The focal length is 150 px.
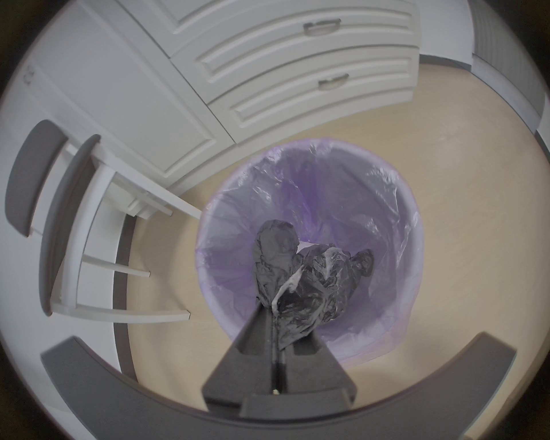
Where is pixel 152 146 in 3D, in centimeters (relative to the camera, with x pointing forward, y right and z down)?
(41.5, -45.4, -27.5)

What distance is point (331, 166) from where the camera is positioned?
0.164 meters

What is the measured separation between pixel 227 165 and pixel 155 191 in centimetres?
37.0

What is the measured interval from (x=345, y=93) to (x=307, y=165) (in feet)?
1.549

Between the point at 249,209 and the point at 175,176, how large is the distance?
57.8cm

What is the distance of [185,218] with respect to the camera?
599mm

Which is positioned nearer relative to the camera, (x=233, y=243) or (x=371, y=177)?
(x=371, y=177)

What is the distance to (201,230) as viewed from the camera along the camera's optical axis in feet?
0.555

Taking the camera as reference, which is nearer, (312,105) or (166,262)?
(312,105)

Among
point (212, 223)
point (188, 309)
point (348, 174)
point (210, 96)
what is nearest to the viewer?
point (348, 174)

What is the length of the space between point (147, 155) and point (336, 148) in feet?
2.161

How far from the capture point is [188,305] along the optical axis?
1.391 feet

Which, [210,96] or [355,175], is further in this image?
[210,96]

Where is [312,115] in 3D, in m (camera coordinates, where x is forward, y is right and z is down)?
(0.470, 0.137, -0.386)

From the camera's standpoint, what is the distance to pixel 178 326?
1.330 ft

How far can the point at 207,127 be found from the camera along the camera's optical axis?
0.430m

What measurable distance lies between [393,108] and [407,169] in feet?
1.124

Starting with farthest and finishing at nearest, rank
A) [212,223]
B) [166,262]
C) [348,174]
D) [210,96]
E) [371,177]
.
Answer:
[166,262] → [210,96] → [212,223] → [348,174] → [371,177]

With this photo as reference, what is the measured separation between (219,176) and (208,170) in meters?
0.061

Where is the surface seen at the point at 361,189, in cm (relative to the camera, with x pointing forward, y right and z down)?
(14.8, 9.6, -3.5)

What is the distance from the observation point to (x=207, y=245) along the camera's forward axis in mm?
167

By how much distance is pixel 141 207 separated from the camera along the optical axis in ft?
2.168

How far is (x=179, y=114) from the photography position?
35.7 cm
